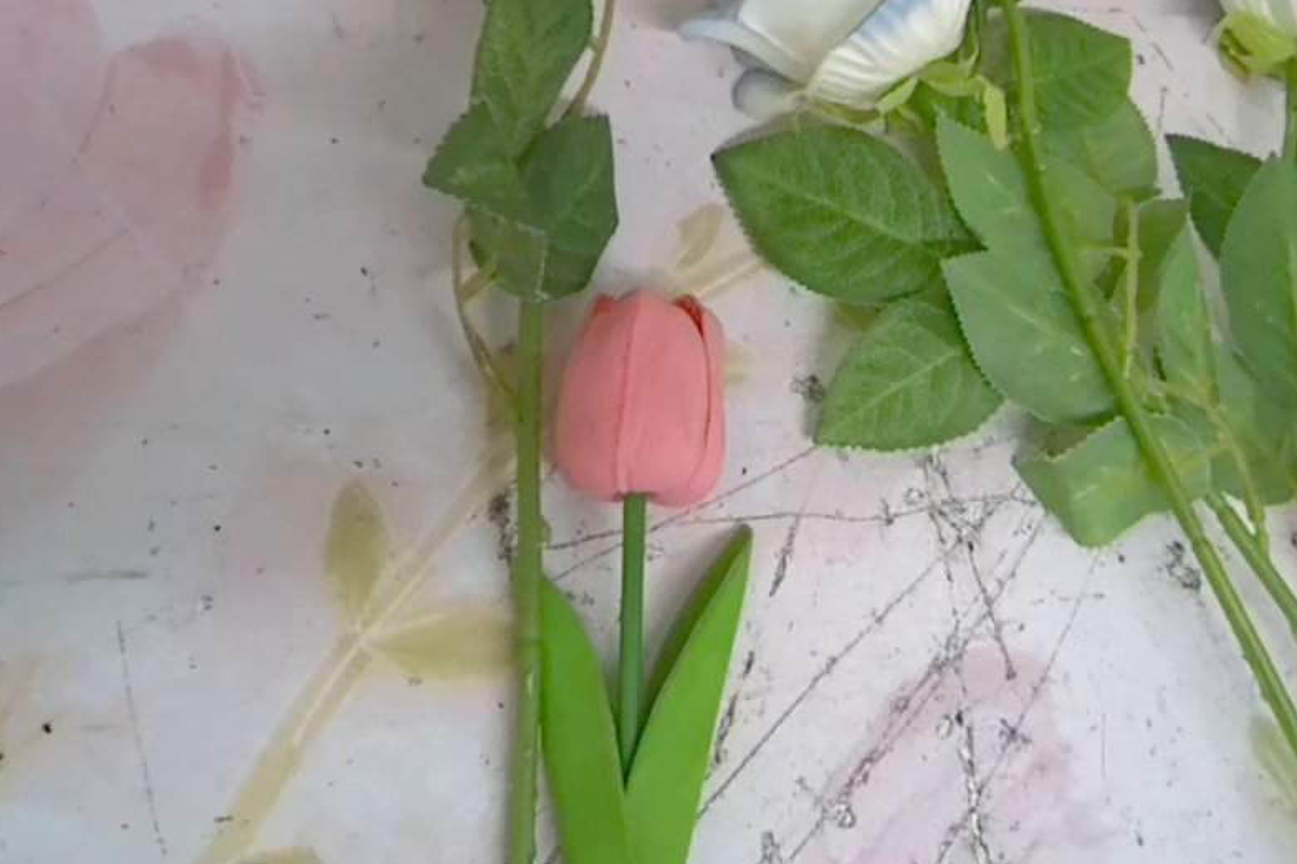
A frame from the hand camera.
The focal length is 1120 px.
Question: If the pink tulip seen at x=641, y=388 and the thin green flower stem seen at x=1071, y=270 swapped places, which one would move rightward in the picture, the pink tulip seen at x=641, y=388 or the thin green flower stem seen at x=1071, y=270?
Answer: the pink tulip

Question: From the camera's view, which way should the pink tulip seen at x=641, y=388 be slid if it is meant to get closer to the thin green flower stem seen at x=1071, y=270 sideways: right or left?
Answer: right

